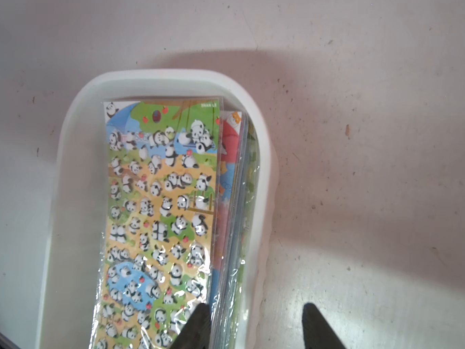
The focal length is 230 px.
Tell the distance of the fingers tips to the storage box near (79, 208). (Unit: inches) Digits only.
7.2
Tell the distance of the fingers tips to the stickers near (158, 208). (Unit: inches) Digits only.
4.4
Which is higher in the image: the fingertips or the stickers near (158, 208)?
the stickers near (158, 208)
